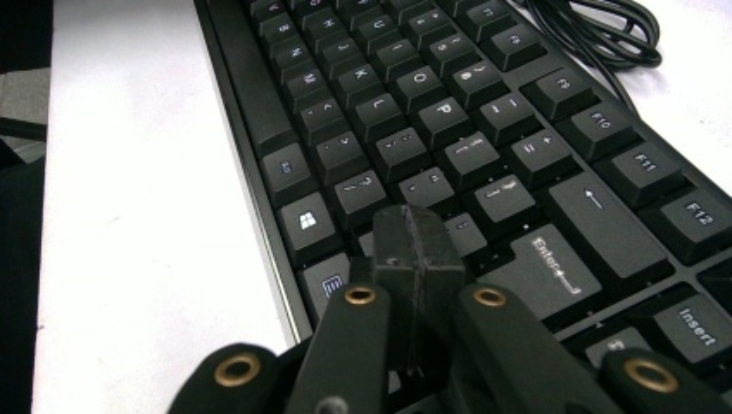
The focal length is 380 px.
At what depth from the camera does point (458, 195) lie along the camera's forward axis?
0.395ft

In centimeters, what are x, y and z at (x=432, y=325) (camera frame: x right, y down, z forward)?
(1.3, 2.3, 7.3)

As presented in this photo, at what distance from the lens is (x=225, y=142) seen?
170mm

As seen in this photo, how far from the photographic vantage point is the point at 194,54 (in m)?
0.205

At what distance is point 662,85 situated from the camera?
150 millimetres

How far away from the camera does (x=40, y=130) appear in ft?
3.551

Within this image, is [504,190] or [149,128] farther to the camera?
[149,128]

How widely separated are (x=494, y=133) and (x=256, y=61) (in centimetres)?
10.9

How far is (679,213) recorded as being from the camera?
102 mm

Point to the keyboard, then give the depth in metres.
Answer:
(415, 95), 0.138 metres

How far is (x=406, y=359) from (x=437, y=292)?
1.7cm

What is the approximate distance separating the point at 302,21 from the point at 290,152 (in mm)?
76

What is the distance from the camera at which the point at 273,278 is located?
133 mm

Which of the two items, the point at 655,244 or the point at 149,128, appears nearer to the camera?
the point at 655,244

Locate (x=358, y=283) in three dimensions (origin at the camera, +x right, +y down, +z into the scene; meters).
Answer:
(-0.001, 0.015, 0.072)

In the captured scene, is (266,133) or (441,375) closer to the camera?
(441,375)

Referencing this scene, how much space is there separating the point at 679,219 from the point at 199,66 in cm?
21.4

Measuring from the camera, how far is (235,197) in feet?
0.504
